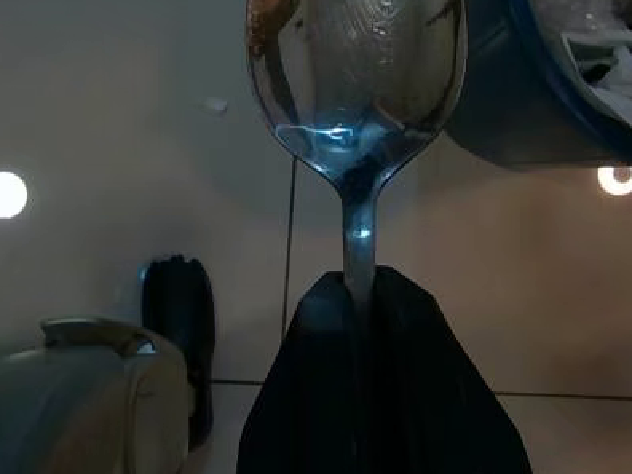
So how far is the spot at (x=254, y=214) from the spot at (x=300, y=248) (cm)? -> 5.6 cm.
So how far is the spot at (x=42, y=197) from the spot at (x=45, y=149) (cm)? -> 4.5 cm.
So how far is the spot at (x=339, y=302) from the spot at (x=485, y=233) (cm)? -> 58.1 cm.
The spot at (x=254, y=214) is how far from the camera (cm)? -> 62.6 cm.
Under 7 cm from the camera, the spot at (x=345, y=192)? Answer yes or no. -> No.
